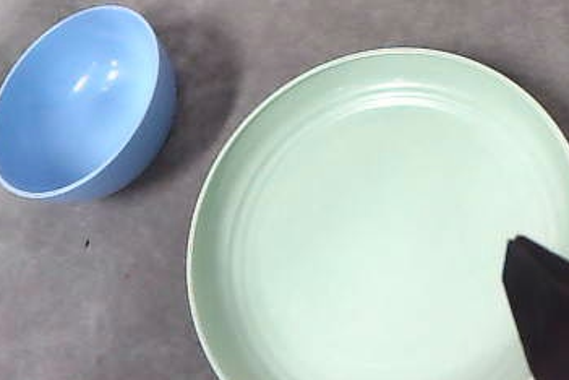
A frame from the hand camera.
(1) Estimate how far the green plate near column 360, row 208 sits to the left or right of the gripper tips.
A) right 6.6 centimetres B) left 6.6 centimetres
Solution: A)
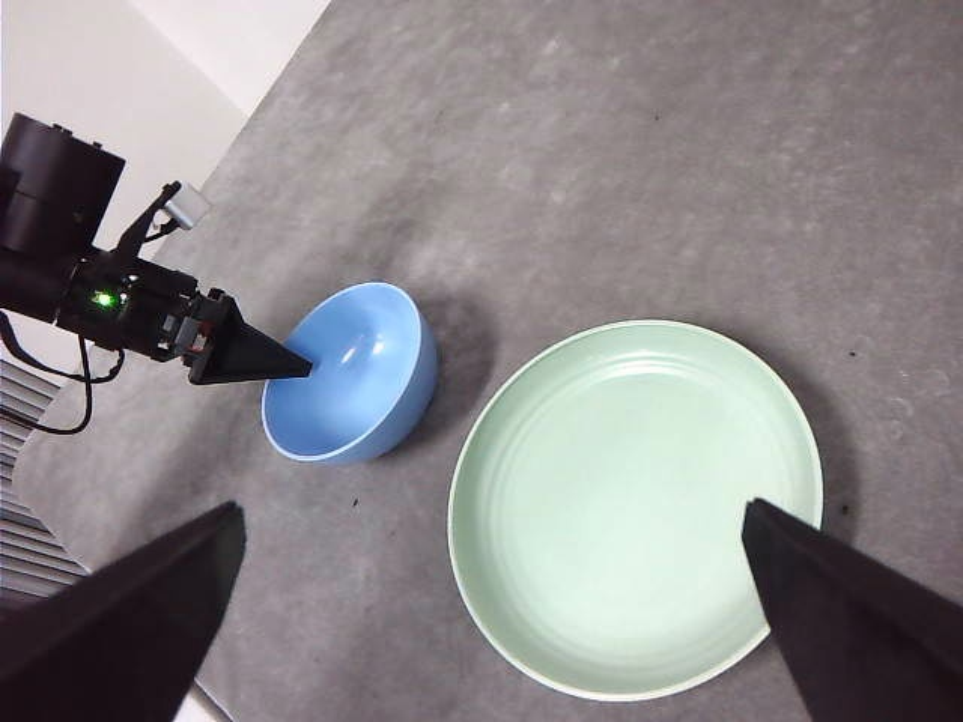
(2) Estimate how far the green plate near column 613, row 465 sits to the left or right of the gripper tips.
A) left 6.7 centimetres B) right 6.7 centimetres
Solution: B)
